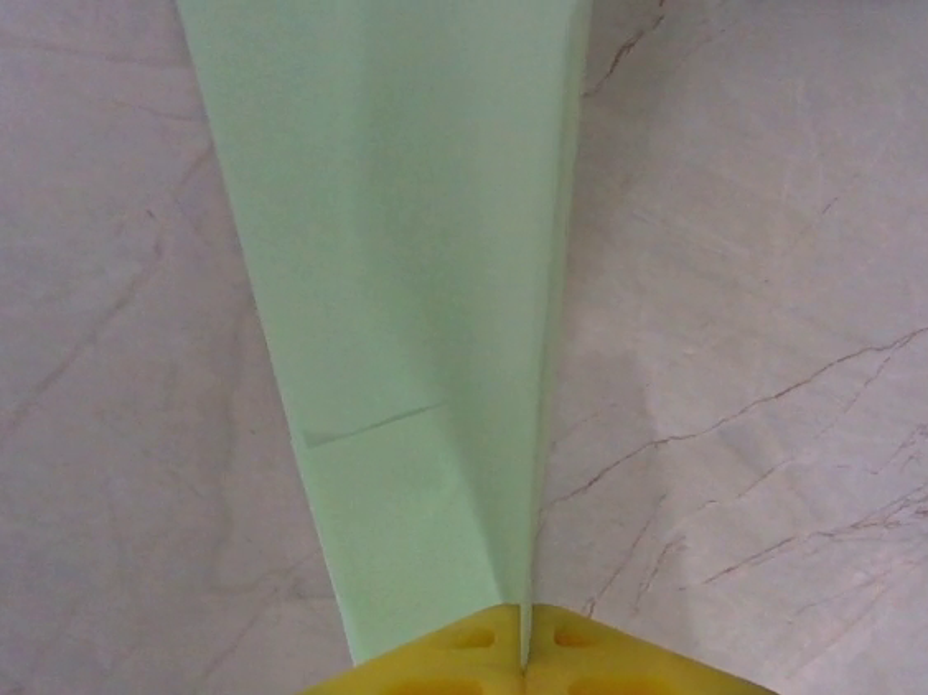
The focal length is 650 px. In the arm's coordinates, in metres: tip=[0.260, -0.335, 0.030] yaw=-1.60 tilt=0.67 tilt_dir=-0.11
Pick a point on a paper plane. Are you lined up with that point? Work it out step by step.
Paper plane: at (411, 298)
Where the gripper would land, going straight down: (518, 631)
Offset right in the image ≈ -0.018 m
Offset up in the image ≈ 0.055 m
Image right, in the arm's axes = (cos(yaw), sin(yaw)) = (cos(-1.60), sin(-1.60)) = (-0.029, -1.000)
Image up, in the arm's axes = (-sin(yaw), cos(yaw)) = (1.000, -0.029)
Move = offset right × image right + offset up × image up = -0.018 × (-0.029, -1.000) + 0.055 × (1.000, -0.029) = (0.056, 0.016) m
New position = tip + move = (0.260, -0.335) + (0.056, 0.016) = (0.316, -0.319) m
Length of the move = √(0.056² + 0.016²) = 0.058 m
Lined up (within 0.02 m)? 0.058 ≥ 0.02, so no
